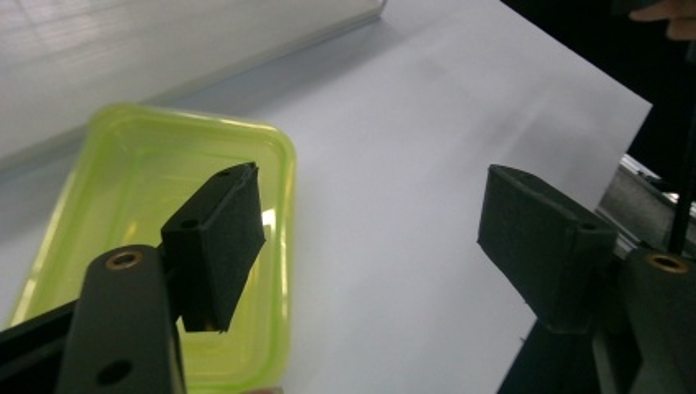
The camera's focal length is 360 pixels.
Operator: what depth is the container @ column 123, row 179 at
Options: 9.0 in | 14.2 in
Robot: 9.0 in
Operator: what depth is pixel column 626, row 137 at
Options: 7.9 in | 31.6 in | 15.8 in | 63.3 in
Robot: 15.8 in
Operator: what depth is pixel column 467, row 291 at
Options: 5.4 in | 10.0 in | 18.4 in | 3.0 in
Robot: 10.0 in
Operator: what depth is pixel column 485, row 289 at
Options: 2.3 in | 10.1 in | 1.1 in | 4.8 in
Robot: 10.1 in
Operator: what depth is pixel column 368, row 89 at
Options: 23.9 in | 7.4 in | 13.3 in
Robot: 13.3 in
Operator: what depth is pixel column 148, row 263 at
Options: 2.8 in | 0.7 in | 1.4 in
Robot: 2.8 in
